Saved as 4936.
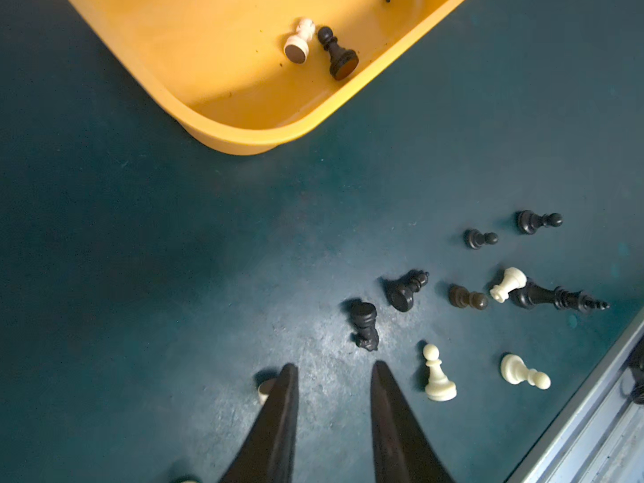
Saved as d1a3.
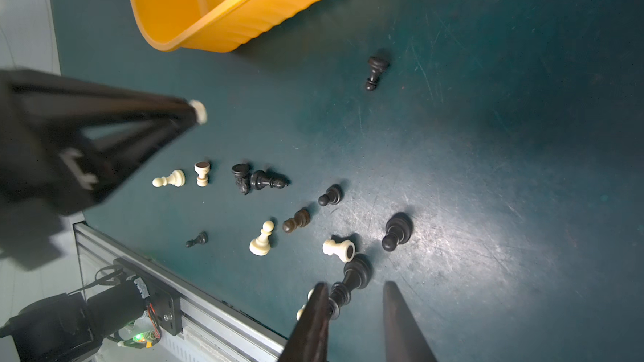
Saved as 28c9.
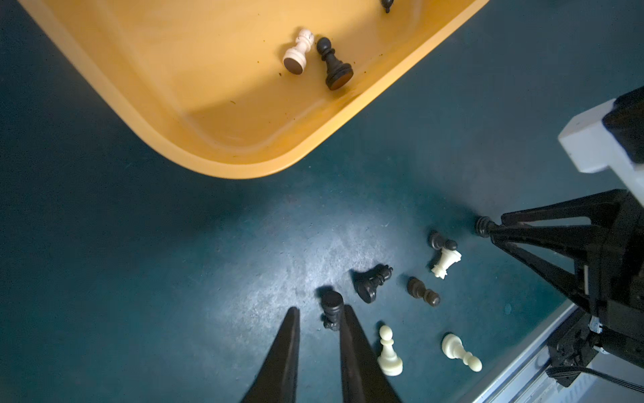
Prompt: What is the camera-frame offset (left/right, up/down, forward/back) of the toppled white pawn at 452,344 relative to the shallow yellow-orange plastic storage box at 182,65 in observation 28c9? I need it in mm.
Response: right by 216, down by 212 and forward by 80

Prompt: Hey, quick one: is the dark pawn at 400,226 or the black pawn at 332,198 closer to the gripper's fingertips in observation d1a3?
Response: dark pawn

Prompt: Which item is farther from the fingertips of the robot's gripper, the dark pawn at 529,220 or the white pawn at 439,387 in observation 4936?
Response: dark pawn

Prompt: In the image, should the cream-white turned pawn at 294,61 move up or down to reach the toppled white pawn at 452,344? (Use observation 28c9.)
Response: down

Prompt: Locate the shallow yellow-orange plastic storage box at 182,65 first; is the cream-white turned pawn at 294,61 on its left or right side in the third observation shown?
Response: right

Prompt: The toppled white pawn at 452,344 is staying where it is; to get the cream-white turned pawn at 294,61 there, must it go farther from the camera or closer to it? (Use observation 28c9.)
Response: farther

